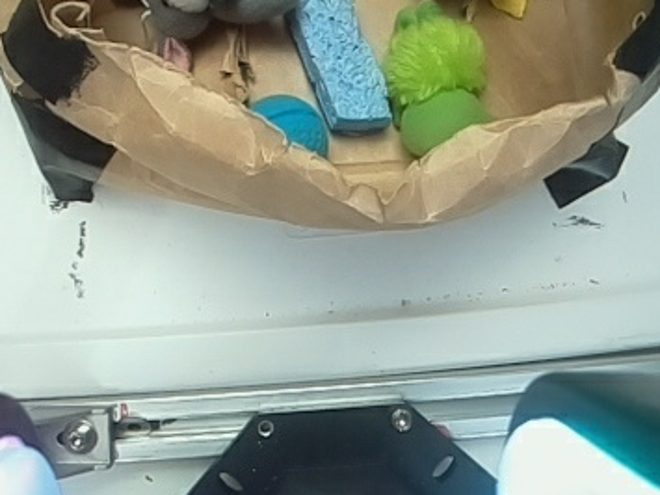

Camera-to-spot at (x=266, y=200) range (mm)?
~177 mm
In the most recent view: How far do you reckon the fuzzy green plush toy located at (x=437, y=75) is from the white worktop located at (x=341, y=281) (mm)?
~100 mm
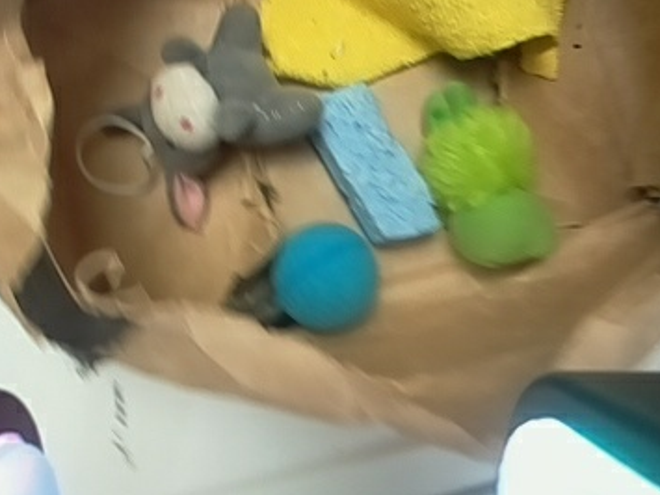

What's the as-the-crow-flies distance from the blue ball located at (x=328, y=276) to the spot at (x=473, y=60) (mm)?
~117 mm
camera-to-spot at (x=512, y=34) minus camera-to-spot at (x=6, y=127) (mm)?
~69 mm
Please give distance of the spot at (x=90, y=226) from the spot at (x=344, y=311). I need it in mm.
~113 mm
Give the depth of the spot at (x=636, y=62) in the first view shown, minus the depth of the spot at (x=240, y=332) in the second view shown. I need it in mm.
32 mm
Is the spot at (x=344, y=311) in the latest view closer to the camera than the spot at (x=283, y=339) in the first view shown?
Yes
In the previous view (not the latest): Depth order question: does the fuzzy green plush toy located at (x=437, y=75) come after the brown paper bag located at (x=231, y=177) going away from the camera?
Yes
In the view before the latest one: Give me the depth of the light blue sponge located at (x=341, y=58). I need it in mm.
~267 mm
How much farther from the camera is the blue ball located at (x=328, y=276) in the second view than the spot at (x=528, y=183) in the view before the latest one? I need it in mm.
45 mm
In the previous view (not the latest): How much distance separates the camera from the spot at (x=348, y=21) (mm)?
~268 mm
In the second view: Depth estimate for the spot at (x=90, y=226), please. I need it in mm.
~250 mm
